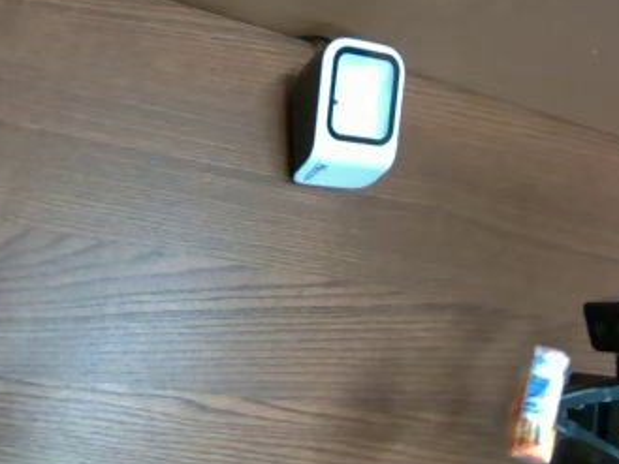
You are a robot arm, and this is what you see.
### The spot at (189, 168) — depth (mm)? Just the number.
560

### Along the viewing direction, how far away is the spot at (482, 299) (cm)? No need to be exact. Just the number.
70

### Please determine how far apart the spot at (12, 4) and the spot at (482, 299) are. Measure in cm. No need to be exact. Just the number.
56

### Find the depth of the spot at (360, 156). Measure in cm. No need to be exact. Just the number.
58

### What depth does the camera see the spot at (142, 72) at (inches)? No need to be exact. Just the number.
22

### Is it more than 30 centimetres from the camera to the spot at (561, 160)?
yes

